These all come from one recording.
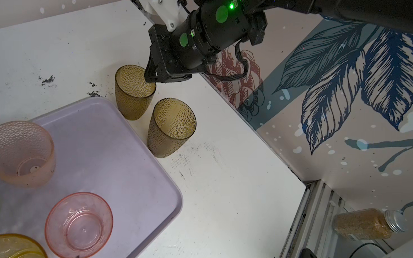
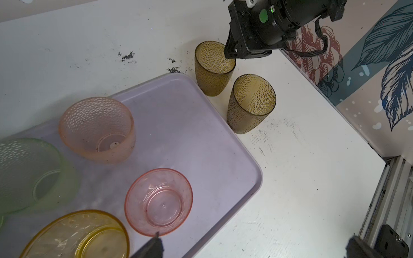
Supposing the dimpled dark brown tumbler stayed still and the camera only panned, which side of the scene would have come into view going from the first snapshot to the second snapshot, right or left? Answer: left
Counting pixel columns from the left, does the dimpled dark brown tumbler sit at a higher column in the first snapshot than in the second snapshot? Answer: no
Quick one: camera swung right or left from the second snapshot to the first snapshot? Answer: right
